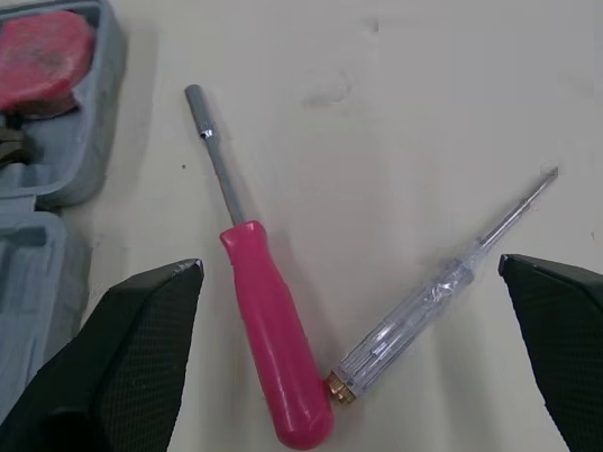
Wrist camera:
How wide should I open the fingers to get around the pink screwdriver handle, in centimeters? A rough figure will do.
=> 2 cm
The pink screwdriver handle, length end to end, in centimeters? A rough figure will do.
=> 9 cm
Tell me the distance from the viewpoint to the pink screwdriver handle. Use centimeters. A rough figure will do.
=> 16 cm
